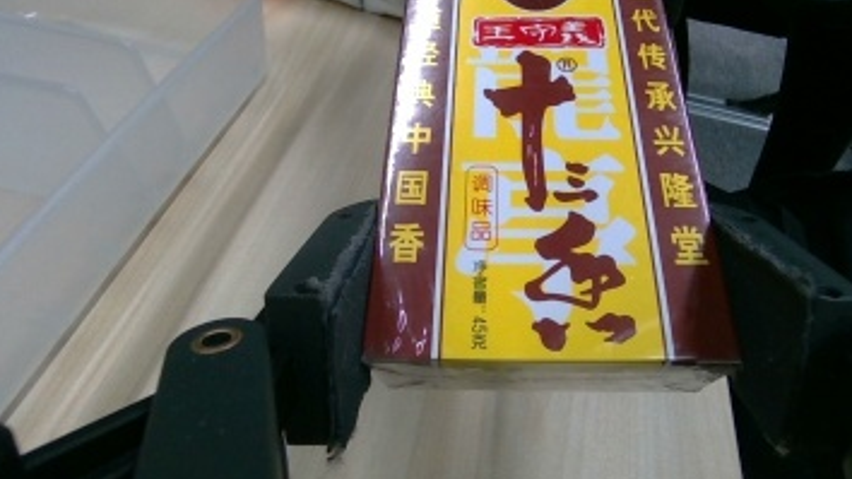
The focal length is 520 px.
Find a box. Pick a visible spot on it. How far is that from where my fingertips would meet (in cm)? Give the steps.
Where the fingertips would meet: pixel (538, 239), depth ≈ 11.4 cm
Box: pixel (547, 282), depth ≈ 7.5 cm
Ahead = object depth - fingertip depth = 7.5 - 11.4 = -3.9 cm
Right of the fingertips ≈ -0.2 cm
Down from the fingertips ≈ 0.4 cm
Total distance = sqrt(ahead^2 + right^2 + down^2) = sqrt((-3.9)^2 + (-0.2)^2 + 0.4^2) = 3.9 cm
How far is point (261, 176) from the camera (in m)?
0.220
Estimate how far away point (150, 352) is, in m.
0.167
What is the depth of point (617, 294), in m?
0.074
